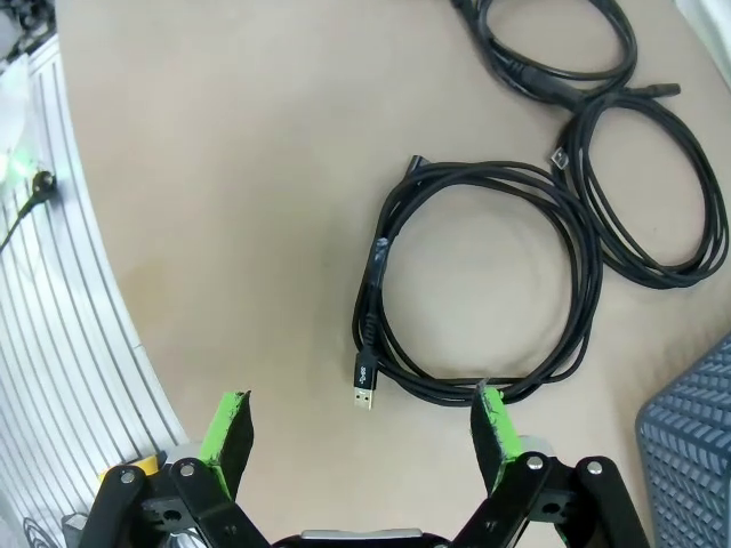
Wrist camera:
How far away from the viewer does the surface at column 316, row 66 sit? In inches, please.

11.0 inches

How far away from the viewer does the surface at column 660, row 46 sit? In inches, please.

10.7 inches

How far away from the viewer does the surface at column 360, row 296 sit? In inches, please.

10.0 inches

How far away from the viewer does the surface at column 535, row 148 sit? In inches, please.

10.7 inches

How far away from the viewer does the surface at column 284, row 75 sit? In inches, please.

11.0 inches

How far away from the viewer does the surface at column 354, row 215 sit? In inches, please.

10.8 inches

